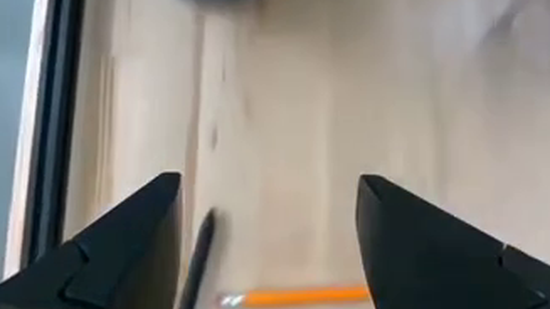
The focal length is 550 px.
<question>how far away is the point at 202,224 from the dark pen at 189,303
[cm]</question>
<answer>approx. 5.1 centimeters</answer>
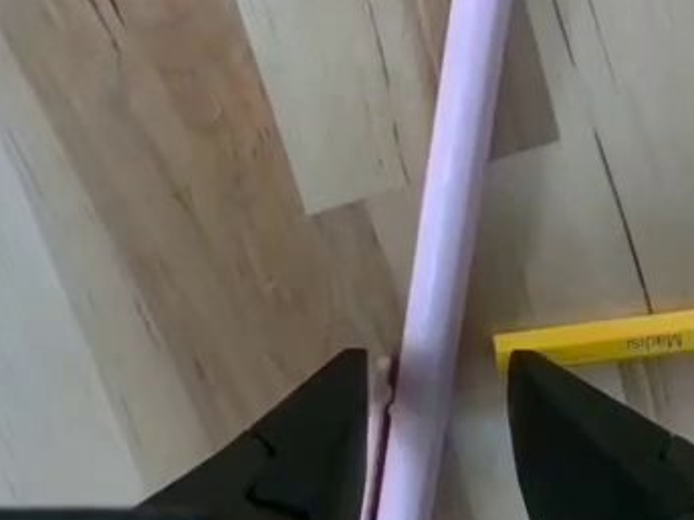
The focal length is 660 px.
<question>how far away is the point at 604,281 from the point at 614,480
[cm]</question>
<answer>approx. 5.0 centimeters</answer>
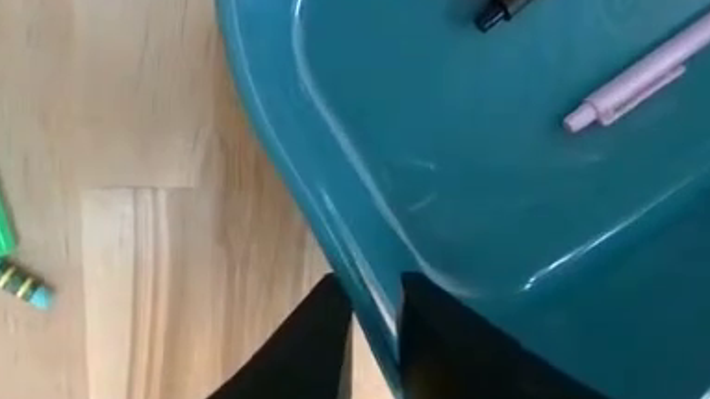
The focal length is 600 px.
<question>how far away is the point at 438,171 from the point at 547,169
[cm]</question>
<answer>approx. 4.2 centimeters</answer>
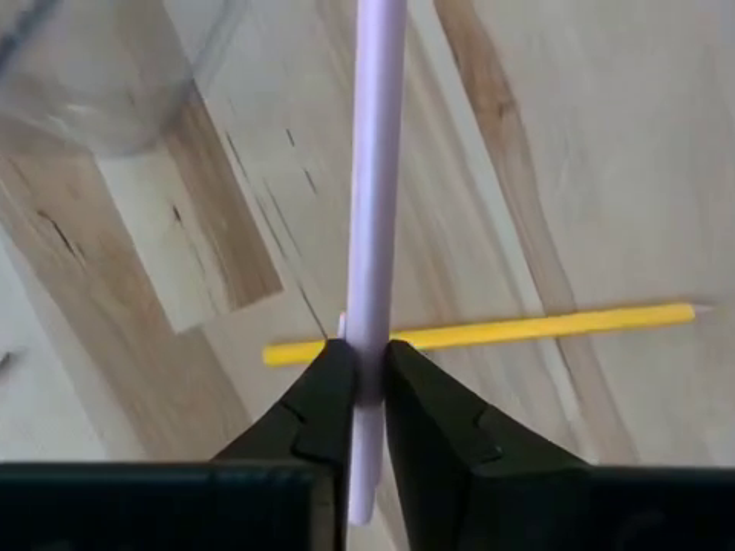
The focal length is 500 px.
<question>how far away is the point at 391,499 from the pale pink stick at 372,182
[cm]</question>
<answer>approx. 14.9 centimeters</answer>
